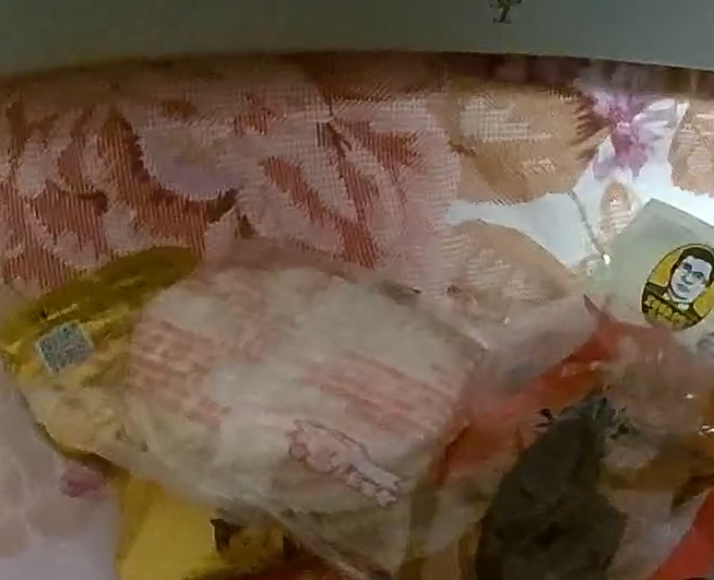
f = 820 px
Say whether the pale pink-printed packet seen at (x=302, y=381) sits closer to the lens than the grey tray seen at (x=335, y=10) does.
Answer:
yes
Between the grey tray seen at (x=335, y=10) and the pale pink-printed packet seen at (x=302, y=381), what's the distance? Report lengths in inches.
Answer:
3.9 inches
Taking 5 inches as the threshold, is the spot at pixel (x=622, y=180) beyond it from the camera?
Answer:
yes
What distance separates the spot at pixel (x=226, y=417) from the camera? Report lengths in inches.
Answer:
6.0 inches
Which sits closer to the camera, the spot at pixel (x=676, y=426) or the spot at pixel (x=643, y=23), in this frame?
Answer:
the spot at pixel (x=676, y=426)
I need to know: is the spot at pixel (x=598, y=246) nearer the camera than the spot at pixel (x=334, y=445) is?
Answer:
no
